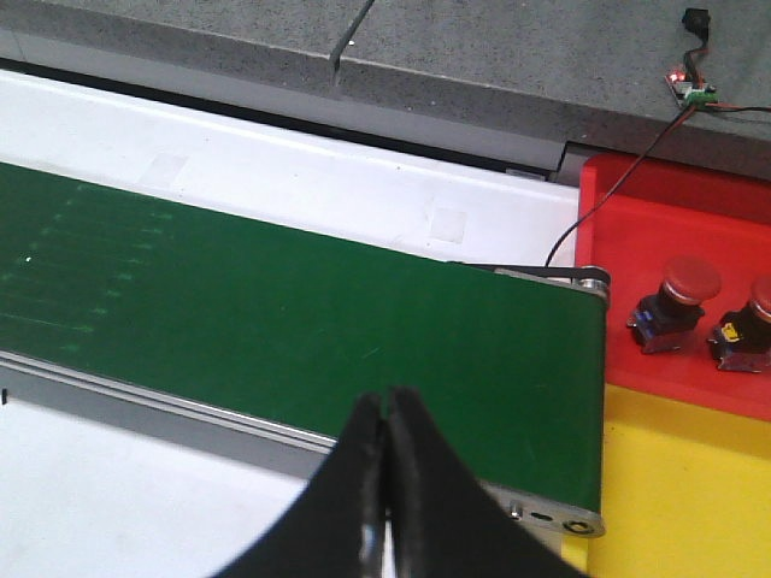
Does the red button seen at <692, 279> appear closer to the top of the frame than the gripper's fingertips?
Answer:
Yes.
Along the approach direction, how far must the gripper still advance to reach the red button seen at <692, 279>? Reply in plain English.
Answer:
The gripper's remaining advance to be level with the red button seen at <692, 279> is 10.8 inches.
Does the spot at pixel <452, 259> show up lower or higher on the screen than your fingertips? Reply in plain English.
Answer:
The spot at pixel <452, 259> is higher in the shot.
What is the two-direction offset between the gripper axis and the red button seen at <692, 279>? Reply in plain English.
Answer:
Aligning the claw with the red button seen at <692, 279> in the end effector's frame takes 8.2 inches right and 2.9 inches down.
